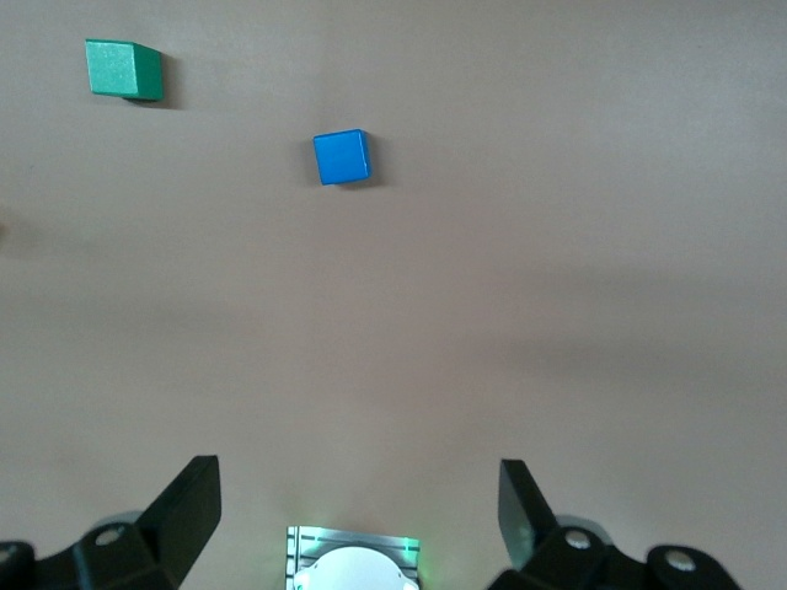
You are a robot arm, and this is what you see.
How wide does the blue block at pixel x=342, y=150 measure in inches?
approx. 2.0 inches

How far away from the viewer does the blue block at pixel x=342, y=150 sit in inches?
approx. 18.8 inches

